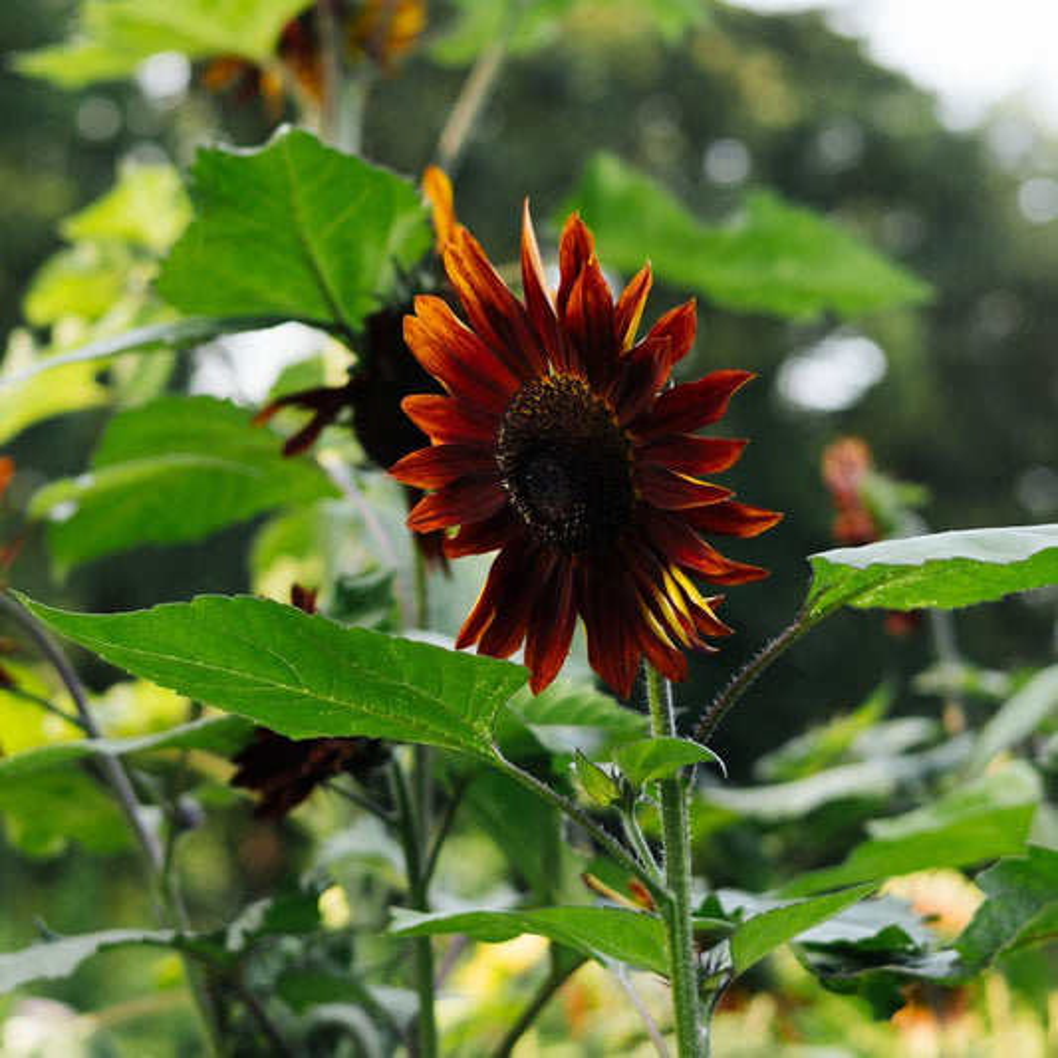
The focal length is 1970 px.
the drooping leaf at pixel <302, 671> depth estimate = 20.4 inches
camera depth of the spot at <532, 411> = 22.5 inches
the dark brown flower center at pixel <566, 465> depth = 22.2 inches
